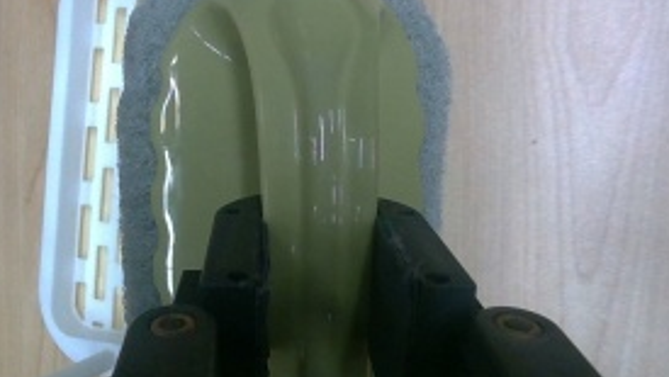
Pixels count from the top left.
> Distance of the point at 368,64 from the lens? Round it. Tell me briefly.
Approximately 9 cm.
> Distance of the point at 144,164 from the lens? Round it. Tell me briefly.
Approximately 10 cm.
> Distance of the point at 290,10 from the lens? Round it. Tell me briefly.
Approximately 9 cm.
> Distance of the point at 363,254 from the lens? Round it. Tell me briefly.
Approximately 9 cm.
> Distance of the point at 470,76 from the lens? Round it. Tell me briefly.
Approximately 20 cm.
